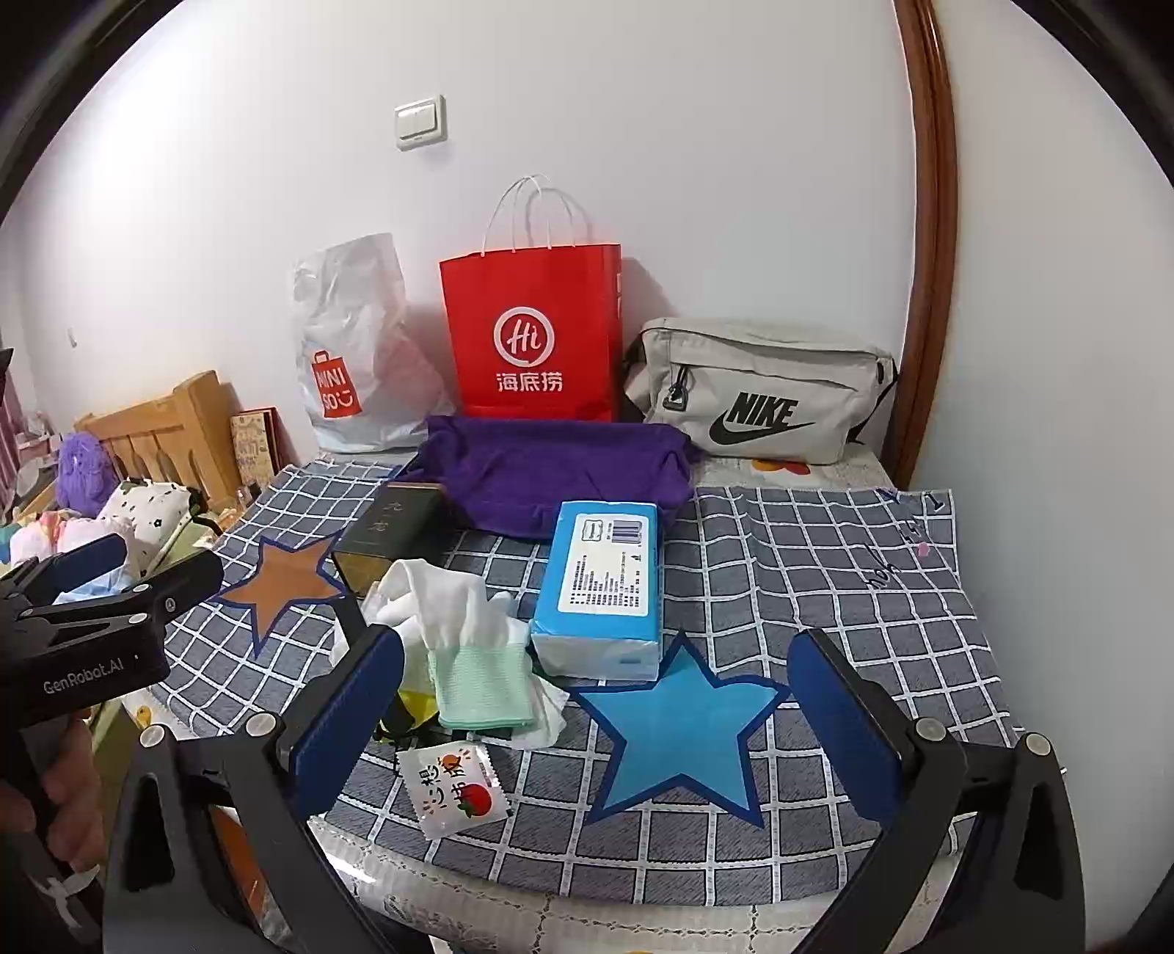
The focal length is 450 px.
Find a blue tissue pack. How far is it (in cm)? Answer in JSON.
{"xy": [596, 617], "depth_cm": 30.7}
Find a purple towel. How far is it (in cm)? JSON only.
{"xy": [511, 475], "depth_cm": 56.1}
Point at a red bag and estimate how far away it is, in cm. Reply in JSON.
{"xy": [532, 316], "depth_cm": 55.2}
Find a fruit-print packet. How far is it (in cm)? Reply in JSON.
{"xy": [450, 780], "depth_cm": 23.9}
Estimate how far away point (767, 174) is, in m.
0.496
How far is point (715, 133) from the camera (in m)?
0.473
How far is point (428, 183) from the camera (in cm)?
55.3
